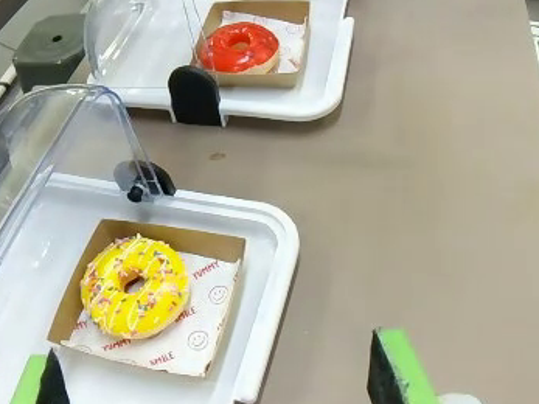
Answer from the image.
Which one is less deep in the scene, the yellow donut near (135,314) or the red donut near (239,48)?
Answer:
the yellow donut
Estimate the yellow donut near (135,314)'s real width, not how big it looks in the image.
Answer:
9.1 centimeters
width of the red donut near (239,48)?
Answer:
8.9 centimeters
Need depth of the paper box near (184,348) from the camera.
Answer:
45.1 centimeters
